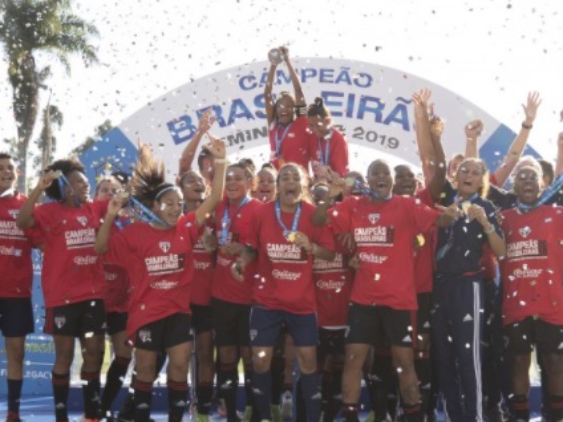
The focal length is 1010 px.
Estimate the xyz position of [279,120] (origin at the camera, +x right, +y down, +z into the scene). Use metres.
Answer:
(-0.02, -0.80, 8.88)

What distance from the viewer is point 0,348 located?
11006 millimetres

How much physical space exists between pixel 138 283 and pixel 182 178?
3.20 ft

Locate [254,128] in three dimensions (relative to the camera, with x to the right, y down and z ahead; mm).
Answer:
(-313, -954, 11559)

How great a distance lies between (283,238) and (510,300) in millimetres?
1603

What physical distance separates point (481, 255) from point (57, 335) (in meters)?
3.03

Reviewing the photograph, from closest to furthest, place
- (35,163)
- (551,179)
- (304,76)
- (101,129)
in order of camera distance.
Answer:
(551,179)
(304,76)
(101,129)
(35,163)

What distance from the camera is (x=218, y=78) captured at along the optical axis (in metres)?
11.6

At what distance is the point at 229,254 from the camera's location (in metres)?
7.15

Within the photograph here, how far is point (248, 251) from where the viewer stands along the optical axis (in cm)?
701

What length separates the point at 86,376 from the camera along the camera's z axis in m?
7.56

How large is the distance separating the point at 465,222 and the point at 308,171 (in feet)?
6.82

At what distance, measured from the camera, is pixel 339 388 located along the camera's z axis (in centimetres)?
774

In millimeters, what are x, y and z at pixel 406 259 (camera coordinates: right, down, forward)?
(850, 328, 6807)

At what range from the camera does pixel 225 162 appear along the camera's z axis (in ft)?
23.1

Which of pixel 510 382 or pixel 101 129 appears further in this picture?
pixel 101 129

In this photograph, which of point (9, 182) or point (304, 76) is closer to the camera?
point (9, 182)

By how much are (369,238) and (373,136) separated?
4.92 metres

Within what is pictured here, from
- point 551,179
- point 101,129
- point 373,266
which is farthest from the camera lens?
point 101,129

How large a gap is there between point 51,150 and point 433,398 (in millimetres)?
27480

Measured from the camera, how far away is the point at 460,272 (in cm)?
677

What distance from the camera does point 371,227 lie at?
681 centimetres
